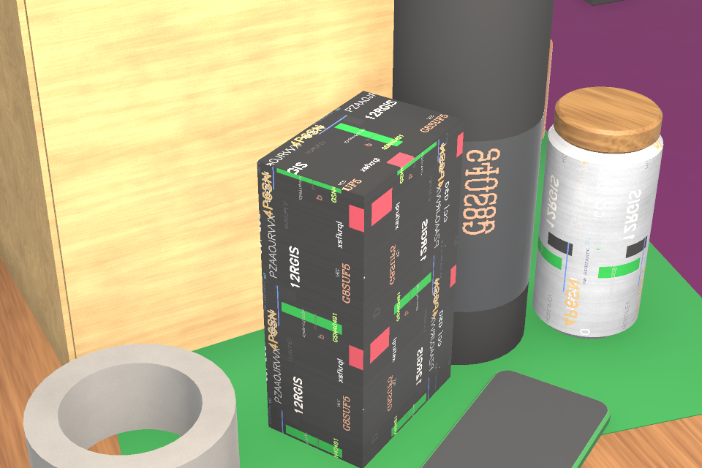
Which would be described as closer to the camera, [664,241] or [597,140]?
[597,140]

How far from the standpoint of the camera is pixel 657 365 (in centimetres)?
77.8

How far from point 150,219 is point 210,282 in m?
0.065

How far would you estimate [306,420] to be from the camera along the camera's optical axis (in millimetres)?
706

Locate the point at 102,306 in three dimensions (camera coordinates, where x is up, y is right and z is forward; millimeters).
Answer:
(-43, -146, 742)

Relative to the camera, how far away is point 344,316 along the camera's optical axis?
65.2cm

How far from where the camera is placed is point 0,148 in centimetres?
77.7

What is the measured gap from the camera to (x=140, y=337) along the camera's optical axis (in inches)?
30.18

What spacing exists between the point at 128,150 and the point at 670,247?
182.3 centimetres

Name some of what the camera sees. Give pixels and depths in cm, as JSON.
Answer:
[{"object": "jar", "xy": [597, 210], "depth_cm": 74.6}]

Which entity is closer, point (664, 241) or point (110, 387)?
point (110, 387)

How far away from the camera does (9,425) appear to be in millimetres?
732

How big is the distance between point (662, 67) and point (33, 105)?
8.492ft

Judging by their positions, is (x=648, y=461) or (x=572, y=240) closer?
(x=648, y=461)

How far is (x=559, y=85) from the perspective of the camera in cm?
297.6

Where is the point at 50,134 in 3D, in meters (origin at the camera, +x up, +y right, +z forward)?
(0.053, -0.160, 0.673)

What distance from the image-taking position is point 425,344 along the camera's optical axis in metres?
0.722

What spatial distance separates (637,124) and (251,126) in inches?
8.77
